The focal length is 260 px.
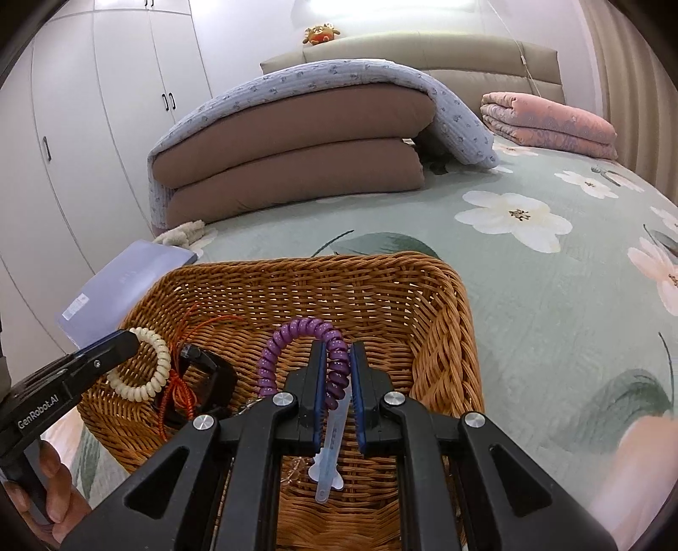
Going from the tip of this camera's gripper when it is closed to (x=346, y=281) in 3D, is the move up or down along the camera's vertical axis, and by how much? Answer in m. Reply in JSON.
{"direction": "up", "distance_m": 0.038}

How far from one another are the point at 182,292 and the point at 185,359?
127mm

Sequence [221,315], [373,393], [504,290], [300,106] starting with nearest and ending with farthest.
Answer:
1. [373,393]
2. [504,290]
3. [221,315]
4. [300,106]

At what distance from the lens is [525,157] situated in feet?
1.897

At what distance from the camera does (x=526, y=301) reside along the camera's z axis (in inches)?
7.72

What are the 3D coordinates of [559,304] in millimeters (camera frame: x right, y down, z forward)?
(209, 21, 179)

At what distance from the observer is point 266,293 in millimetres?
215

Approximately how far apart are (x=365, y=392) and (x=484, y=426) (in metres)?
0.042

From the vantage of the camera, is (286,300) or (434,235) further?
(434,235)

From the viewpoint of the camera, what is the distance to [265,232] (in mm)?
424

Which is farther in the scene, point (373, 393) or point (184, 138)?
point (184, 138)

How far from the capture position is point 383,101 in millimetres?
378

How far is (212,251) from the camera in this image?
42.2 centimetres

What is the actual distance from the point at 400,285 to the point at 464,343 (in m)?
0.073

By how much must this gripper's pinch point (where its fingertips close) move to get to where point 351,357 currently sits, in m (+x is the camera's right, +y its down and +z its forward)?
(0.005, -0.004, -0.018)

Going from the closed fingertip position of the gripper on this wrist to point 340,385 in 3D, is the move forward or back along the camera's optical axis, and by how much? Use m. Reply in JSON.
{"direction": "back", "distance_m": 0.019}

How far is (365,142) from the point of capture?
43.2 centimetres

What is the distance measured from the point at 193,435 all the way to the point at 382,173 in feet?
1.526

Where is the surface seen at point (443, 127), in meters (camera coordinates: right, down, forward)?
(0.208, -0.304, 0.417)

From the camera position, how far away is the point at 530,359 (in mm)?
153

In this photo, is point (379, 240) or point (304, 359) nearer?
point (304, 359)

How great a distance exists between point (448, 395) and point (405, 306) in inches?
3.42

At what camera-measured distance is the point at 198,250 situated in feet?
1.437

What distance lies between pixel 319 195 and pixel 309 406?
46.0 cm

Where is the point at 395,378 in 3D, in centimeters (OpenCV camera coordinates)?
(3.8, 6.3, 16.0)

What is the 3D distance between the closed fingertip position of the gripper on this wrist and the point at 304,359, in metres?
0.071

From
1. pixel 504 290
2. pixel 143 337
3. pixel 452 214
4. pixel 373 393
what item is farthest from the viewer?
pixel 452 214
